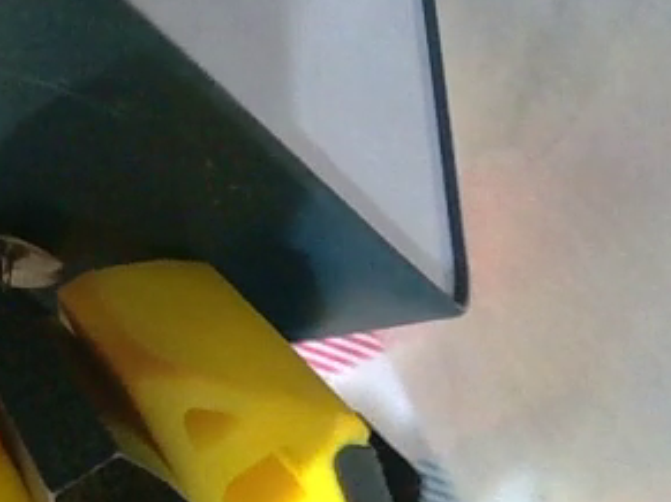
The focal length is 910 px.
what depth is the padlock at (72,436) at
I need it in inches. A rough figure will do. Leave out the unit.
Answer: 3
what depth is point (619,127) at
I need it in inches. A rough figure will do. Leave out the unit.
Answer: 8
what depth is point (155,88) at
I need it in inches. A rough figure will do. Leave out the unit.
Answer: 3
